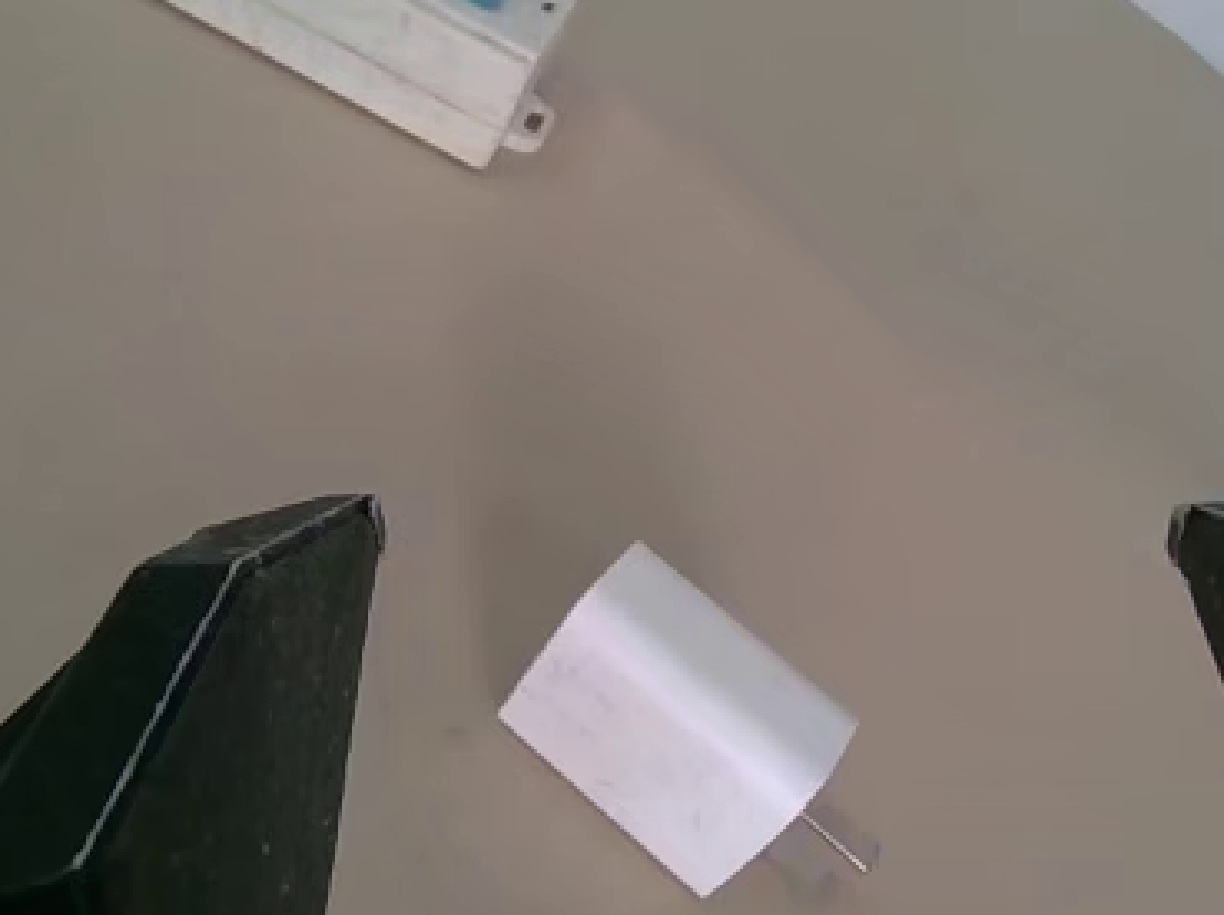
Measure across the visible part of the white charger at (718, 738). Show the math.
Physical size ≈ 4.1 cm
Endpoints: (635, 838), (785, 661)
Apparent size = sqrt((785 - 635)^2 + (838 - 661)^2) = 232 px
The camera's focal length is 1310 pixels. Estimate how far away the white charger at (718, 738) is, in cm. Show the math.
Distance = focal length * physical size / apparent size = 1310 * 4.1 / 232 = 23.2 cm
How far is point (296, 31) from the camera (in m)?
0.305
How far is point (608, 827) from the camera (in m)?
0.238
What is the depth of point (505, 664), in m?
0.251
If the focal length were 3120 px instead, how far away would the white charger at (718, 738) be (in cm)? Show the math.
Distance = focal length * physical size / apparent size = 3120 * 4.1 / 232 = 55.1 cm
